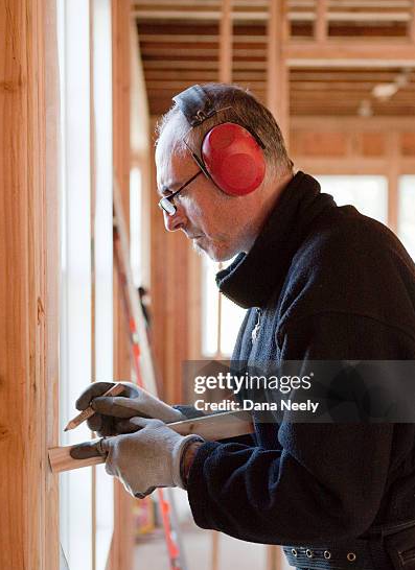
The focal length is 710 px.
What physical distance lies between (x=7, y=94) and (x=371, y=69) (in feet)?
16.1

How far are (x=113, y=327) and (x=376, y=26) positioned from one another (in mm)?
2821

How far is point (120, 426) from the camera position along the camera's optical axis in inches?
53.3

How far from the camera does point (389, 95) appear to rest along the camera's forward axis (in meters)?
5.99

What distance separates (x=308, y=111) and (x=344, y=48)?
3458 millimetres

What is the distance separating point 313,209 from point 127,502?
2.65 m

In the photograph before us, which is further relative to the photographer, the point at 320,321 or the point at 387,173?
the point at 387,173

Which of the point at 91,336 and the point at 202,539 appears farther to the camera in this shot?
the point at 202,539

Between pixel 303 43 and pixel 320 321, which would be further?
pixel 303 43

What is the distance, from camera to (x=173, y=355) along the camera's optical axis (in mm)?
6533

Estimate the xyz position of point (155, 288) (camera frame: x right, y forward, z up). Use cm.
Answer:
(-49, 672, -3)

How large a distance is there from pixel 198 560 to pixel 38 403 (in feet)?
11.2

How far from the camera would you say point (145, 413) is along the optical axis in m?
1.39

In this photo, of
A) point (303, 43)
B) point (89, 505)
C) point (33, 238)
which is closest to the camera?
point (33, 238)

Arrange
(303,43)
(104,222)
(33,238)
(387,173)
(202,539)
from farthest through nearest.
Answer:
(387,173) > (202,539) > (303,43) > (104,222) > (33,238)

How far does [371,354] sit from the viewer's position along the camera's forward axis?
102cm

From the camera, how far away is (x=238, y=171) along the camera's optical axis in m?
1.22

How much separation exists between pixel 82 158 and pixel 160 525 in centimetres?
357

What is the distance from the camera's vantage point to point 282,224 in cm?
124

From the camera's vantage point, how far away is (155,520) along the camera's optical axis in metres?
4.87

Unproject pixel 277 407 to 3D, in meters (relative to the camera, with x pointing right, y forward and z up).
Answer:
(0.12, 1.22, -0.21)

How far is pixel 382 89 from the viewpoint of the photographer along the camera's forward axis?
573 centimetres

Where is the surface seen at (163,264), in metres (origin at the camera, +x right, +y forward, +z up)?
(-0.41, 6.73, 0.19)
